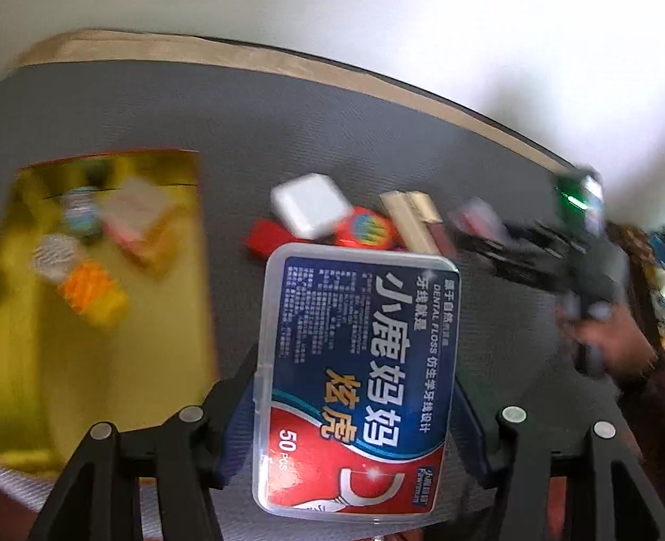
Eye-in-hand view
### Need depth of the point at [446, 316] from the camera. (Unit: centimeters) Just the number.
9.3

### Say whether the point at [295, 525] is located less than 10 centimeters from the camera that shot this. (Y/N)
N

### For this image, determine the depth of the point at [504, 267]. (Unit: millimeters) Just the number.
275

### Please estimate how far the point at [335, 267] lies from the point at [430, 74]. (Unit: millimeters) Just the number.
499

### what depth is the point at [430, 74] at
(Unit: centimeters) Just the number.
45.1

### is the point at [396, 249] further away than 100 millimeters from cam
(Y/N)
Y

